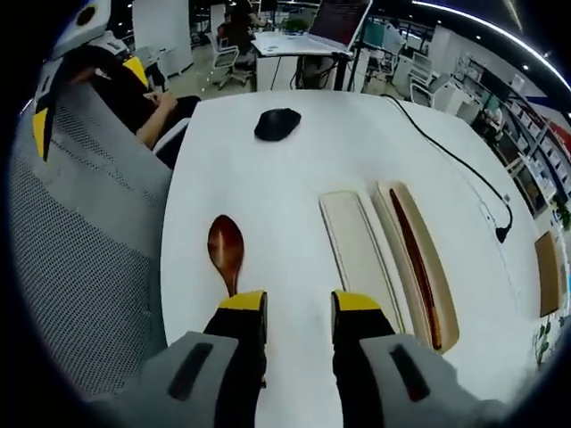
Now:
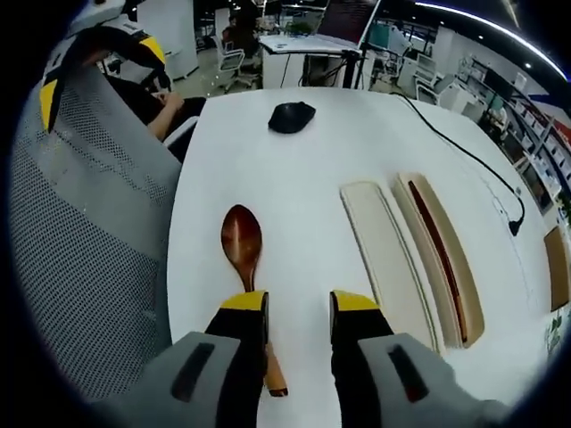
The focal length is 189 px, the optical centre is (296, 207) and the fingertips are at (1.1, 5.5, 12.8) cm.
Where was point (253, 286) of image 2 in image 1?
[235, 289]
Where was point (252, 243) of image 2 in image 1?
[235, 251]
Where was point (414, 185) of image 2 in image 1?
[394, 193]
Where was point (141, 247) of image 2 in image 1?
[135, 245]
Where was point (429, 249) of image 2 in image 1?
[404, 258]
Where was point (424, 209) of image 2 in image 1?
[403, 218]
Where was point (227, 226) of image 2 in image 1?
[212, 235]
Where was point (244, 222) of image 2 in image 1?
[227, 232]
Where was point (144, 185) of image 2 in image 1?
[137, 187]
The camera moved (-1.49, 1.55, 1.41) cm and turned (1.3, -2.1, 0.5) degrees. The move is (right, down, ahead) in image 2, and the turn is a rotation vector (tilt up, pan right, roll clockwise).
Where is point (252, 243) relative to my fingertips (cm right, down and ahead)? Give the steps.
Same point in image 1: (235, 251)
Lens distortion: small
Corrected for the turn = (235, 251) rotated by (-1.3, 2.1, -0.5) degrees = (243, 256)
Shift in y = 256 − 243 = 13 px
Pixels from centre = 256 − 207 = 49 px
Depth = (focal length × move down − pixels from centre × move ahead) / shift = (189 × 1.55 − 49 × 1.41) / 13 = (292.95 − 69.09) / 13 = 223.86 / 13 = 17.2 cm
Right of the camera ≈ -4.1 cm
Down from the camera ≈ 3.5 cm
From the fingertips = (right, down, depth) − fingertips = (-4.1, 3.5, 17.2) − (1.1, 5.5, 12.8) = (-5.2, -2.0, 4.4) cm
Between the fingers? no
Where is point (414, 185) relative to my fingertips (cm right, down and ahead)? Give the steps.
Same point in image 1: (394, 193)
Lens distortion: too large to triangulate
Depth by eye ≈ 22.9 cm
Right of the camera ≈ 16.8 cm
Down from the camera ≈ -3.2 cm
From the fingertips = (right, down, depth) − fingertips = (16.8, -3.2, 22.9) − (1.1, 5.5, 12.8) = (15.7, -8.7, 10.1) cm
Between the fingers? no
